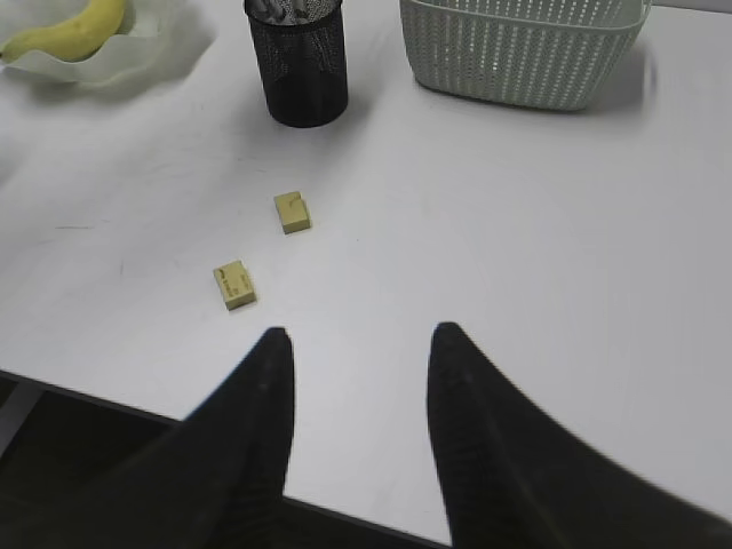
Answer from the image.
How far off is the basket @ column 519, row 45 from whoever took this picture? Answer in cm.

Approximately 45.2 centimeters

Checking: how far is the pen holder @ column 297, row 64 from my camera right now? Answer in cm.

Approximately 45.6 centimeters

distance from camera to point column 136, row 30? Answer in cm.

Approximately 58.8 centimeters

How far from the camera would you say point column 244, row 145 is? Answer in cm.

Approximately 48.7 centimeters

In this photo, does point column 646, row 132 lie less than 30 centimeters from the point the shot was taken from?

Nope

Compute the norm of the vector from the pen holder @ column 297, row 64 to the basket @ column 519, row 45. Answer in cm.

Approximately 17.9 centimeters

